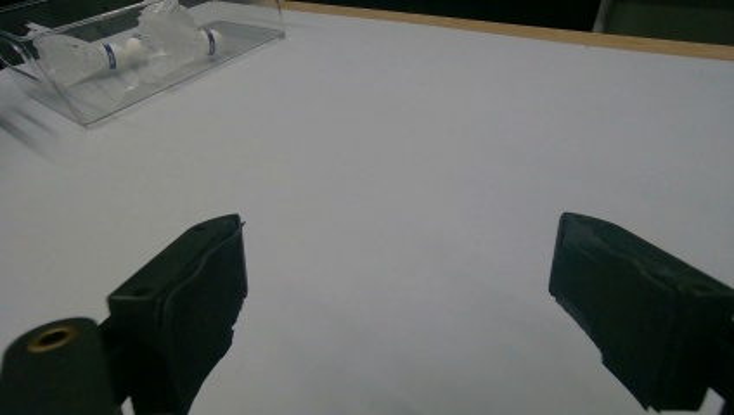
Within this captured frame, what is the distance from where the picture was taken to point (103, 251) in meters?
0.213

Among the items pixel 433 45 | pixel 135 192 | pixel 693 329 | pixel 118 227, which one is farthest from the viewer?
pixel 433 45

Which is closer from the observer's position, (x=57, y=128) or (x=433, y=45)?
(x=57, y=128)

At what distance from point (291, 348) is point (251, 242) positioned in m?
0.070

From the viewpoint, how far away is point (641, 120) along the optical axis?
267mm

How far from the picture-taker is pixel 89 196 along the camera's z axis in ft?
0.832

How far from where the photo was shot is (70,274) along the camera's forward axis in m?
0.202

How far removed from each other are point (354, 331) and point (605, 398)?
98mm

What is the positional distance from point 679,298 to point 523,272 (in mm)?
122

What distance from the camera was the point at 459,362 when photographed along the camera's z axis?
15.0 cm

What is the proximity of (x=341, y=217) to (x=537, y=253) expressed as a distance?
0.105 metres

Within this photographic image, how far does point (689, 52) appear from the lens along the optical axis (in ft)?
1.127

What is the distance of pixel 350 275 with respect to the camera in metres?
0.186

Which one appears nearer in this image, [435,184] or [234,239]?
[234,239]

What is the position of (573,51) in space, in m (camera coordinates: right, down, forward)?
(0.203, -0.153, 0.365)

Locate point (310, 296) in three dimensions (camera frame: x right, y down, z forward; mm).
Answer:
(-26, 42, 179)

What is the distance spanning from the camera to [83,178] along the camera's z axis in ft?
0.884

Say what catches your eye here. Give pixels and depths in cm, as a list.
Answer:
- bin [175, 64]: 38.7 cm
